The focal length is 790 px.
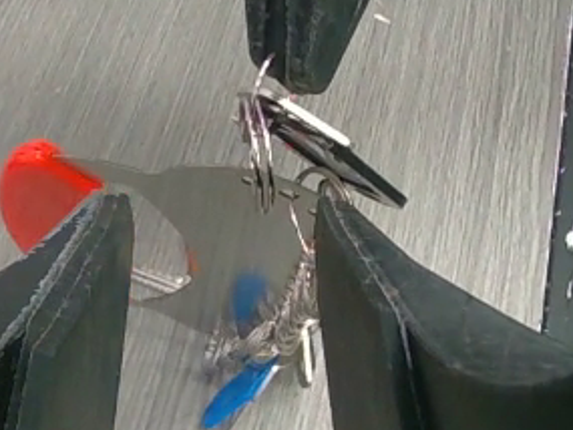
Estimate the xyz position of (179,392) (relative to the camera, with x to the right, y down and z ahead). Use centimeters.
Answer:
(-4.2, 6.8, 31.4)

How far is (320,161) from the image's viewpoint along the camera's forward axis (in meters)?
0.160

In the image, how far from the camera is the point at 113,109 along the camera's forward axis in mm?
355

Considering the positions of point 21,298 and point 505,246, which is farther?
point 505,246

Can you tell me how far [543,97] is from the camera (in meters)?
0.386

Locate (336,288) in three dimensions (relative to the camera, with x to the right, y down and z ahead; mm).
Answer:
(7, 11, 119)

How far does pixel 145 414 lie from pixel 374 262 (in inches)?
8.79

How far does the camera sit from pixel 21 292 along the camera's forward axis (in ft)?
0.312

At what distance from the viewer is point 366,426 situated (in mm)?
96

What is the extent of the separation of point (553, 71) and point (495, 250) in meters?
0.104

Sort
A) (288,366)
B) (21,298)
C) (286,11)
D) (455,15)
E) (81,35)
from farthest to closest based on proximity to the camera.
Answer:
1. (455,15)
2. (81,35)
3. (288,366)
4. (286,11)
5. (21,298)

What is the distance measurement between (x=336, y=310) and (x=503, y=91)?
0.957ft

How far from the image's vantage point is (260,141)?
151 millimetres

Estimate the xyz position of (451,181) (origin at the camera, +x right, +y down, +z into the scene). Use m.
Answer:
(0.074, -0.016, 0.363)

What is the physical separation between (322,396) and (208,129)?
125mm

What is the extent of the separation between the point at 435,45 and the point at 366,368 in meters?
0.318

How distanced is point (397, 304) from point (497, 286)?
10.49 inches

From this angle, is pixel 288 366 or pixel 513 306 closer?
pixel 288 366

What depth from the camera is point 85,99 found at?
355 mm

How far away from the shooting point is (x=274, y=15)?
0.434 feet

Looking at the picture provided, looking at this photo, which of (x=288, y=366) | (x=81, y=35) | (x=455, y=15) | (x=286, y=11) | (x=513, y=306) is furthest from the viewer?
(x=455, y=15)

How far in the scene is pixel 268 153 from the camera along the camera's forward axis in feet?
0.495

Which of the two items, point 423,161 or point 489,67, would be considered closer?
point 423,161
